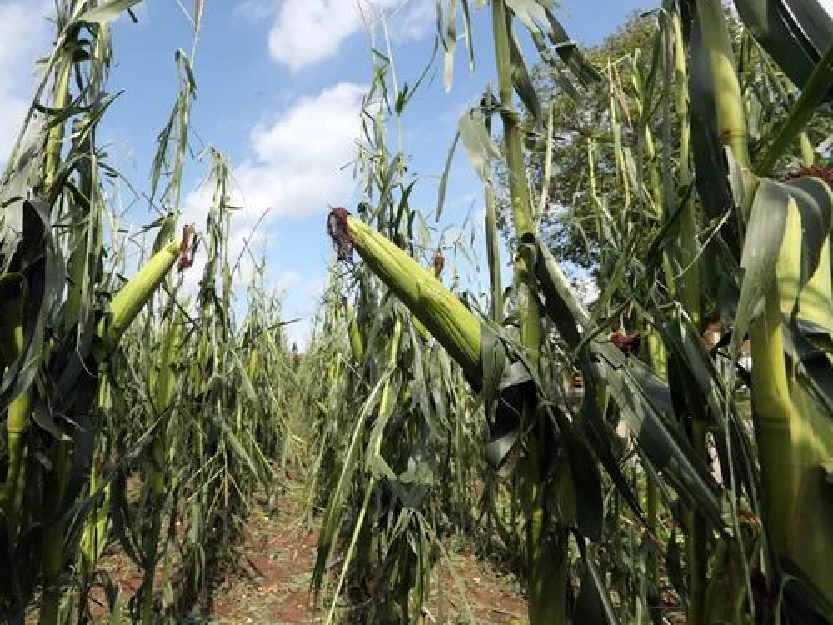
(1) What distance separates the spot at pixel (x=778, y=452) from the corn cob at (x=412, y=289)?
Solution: Estimated: 12.6 inches.
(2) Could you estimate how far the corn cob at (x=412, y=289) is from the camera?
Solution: Maybe 25.8 inches.
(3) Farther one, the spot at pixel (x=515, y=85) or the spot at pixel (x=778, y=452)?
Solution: The spot at pixel (x=515, y=85) is further.
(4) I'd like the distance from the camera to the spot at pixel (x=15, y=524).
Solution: 29.4 inches from the camera.
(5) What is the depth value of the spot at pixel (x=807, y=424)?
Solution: About 17.4 inches from the camera.
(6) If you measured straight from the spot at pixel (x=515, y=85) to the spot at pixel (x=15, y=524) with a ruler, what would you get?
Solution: It's about 28.6 inches.
